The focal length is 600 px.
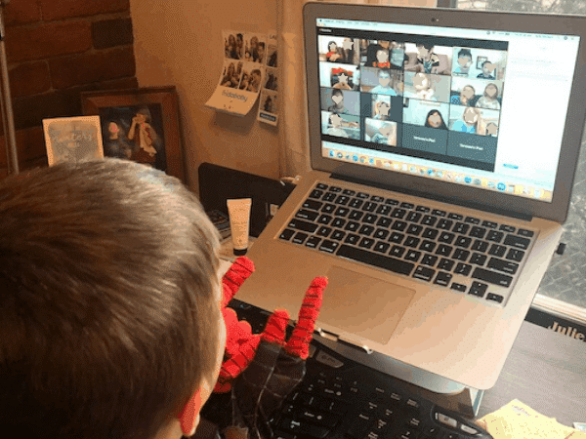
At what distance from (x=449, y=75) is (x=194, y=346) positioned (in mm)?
578

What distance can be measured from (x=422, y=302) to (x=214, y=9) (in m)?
0.81

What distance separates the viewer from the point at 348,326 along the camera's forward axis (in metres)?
0.79

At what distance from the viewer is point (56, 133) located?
1.19m

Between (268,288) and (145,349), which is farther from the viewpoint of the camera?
(268,288)

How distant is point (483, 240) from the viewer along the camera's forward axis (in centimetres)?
83

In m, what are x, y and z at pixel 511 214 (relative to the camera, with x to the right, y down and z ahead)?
(0.31, -0.01, 0.85)

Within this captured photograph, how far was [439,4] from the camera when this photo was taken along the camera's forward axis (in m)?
1.10

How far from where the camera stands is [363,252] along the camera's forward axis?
871 mm

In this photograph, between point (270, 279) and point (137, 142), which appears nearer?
point (270, 279)

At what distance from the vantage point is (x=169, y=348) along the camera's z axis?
0.40 meters

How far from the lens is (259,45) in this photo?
121 cm

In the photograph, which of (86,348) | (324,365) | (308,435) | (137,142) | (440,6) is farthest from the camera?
(137,142)

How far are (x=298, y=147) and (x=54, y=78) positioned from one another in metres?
0.59

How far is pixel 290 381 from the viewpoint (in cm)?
68

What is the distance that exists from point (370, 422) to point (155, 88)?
3.10ft

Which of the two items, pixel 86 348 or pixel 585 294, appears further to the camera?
pixel 585 294

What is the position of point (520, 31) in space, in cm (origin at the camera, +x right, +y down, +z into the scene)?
(29, -24, 76)

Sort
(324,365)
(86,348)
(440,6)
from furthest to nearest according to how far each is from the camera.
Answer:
(440,6), (324,365), (86,348)

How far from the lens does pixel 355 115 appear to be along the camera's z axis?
936 mm

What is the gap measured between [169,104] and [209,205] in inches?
9.8

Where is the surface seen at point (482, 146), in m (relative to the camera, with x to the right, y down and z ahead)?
(0.27, -0.10, 0.84)

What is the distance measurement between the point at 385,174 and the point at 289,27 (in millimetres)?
327
